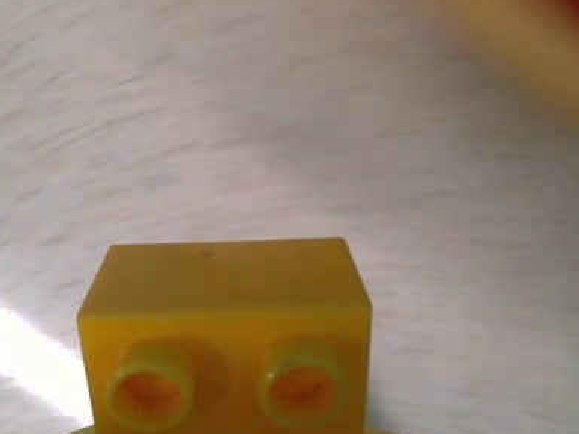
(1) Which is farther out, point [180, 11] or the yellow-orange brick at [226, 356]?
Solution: Farther: point [180, 11]
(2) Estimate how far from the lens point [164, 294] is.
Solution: It's about 7.0 cm away.
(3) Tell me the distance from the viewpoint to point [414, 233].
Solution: Around 19.7 cm.
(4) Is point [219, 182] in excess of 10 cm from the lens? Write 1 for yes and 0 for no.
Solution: 1
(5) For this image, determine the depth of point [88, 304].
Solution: It's roughly 6.8 cm from the lens.
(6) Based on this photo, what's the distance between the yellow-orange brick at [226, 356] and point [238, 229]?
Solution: 12.7 cm
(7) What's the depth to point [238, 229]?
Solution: Roughly 19.3 cm.
